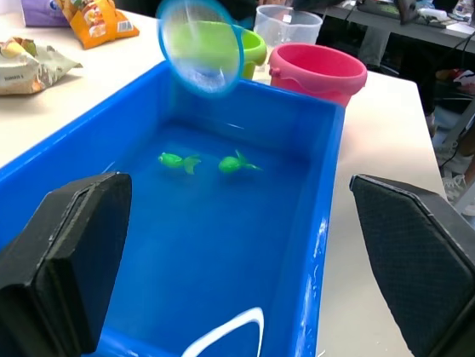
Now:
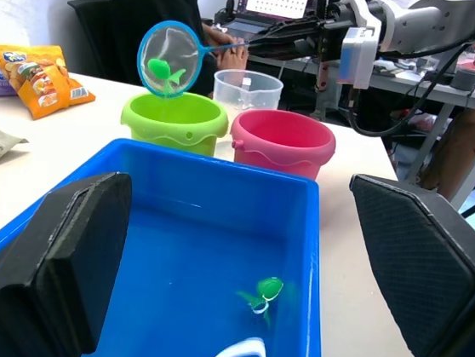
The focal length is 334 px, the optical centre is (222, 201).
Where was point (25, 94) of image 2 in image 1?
[76, 24]
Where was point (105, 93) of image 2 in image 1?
[148, 28]
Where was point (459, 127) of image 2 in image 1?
out of view
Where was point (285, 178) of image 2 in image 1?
[315, 101]
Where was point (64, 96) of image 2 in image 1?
[111, 28]
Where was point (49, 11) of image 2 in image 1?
out of view
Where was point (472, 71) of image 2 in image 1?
out of view
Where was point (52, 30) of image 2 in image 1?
out of view
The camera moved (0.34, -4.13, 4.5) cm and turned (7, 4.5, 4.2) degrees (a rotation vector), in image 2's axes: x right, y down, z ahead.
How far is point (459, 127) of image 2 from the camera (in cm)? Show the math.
Match in image 1: out of view, so can't triangulate
Depth ≈ 122.6 cm
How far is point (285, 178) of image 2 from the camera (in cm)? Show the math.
Match in image 1: (315, 101)
Lens distortion: small
Corrected for the turn = (315, 101) rotated by (-7, -4.5, -4.2) degrees = (279, 140)
Disparity in y = 140 − 178 = -38 px
Pixels from centre = 140 − 201 = -61 px
Depth = (focal length × move down − pixels from centre × move ahead) ÷ disparity = (334 × (-4.13) − (-61) × 4.5) ÷ (-38) = (-1379.42 − (-274.5)) ÷ (-38) = -1104.92 ÷ (-38) = 29.1 cm
